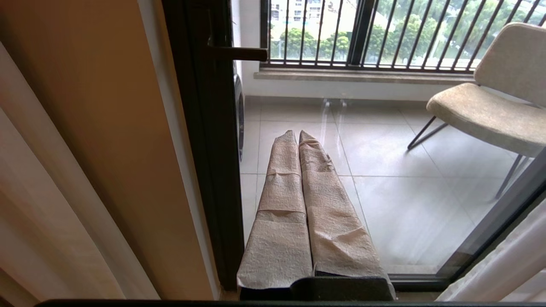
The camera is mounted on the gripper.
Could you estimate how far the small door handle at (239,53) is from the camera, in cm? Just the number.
44.5
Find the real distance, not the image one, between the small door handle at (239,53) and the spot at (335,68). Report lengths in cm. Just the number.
179.0
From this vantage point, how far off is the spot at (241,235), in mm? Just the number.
915
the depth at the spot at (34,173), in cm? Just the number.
44.0
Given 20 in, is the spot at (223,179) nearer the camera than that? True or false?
false
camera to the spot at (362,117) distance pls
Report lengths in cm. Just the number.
204.6
